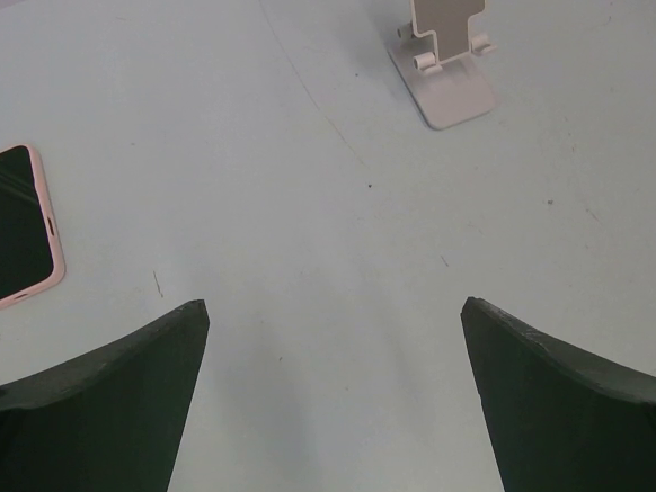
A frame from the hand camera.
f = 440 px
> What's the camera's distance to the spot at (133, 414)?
Estimated at 98 mm.
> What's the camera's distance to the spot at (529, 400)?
Estimated at 99 mm.
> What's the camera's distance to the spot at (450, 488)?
Estimated at 297 mm.
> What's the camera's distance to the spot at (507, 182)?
Estimated at 372 mm.
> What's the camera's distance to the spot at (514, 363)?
Estimated at 107 mm.
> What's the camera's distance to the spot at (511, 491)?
Estimated at 111 mm.
